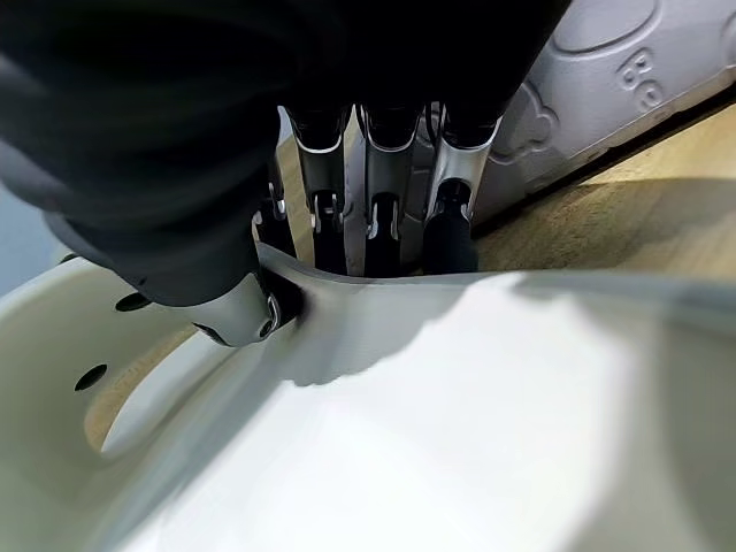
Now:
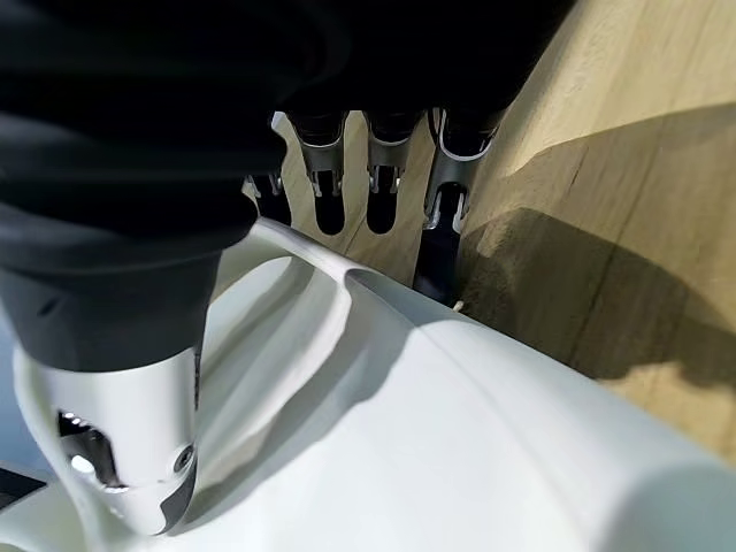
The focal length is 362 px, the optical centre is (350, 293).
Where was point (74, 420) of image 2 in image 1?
moved
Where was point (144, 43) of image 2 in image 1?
on the gripper
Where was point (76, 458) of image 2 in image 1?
moved
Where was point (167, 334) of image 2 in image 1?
on the gripper
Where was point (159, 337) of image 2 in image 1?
on the gripper
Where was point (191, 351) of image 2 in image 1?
on the gripper
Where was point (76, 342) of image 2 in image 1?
on the gripper
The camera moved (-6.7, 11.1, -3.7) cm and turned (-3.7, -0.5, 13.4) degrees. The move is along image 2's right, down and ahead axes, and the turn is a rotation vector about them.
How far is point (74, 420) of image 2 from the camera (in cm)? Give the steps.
Match in image 1: it moved, so can't triangulate
Depth by eye ≈ 6.9 cm
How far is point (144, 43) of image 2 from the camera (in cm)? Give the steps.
Match in image 1: it moves with the camera, so can't triangulate
Depth by eye ≈ 4.1 cm
